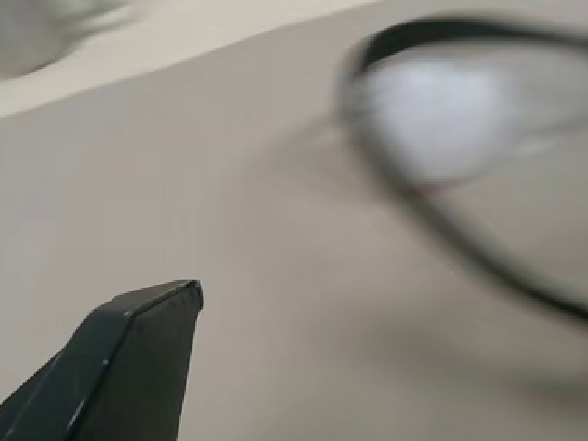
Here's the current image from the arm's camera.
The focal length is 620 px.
Of point 120,7 and point 102,83, is the latter farther from the camera?
a: Yes
b: No

b

How much further from the camera does point 487,184 appear to be than point 41,374?
a: 192 mm
b: 91 mm

a

what is the distance from camera to point 3,10 minus the distance to point 120,402
a: 78 mm
b: 351 mm
c: 128 mm
d: 212 mm

b

Compute the norm of the vector from point 3,10 to point 120,402.
a: 418 mm
b: 198 mm

a

depth from camera for point 46,72
a: 194 mm
b: 448 mm
c: 294 mm
d: 127 mm

b

